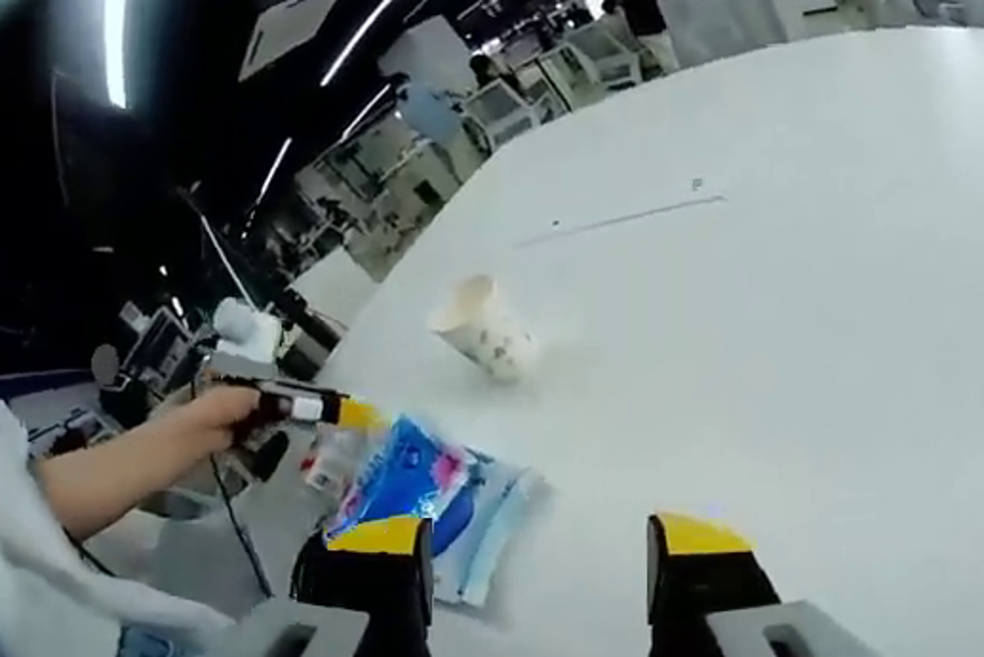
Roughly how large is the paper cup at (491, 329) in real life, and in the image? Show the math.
Real size ≈ 9.3 cm
Opposite edges: (451, 296), (532, 363)
Size in the image = √((532 - 451)² + (363 - 296)²) = 105 px
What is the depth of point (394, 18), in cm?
396.7
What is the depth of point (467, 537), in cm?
25.7
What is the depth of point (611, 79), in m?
2.385
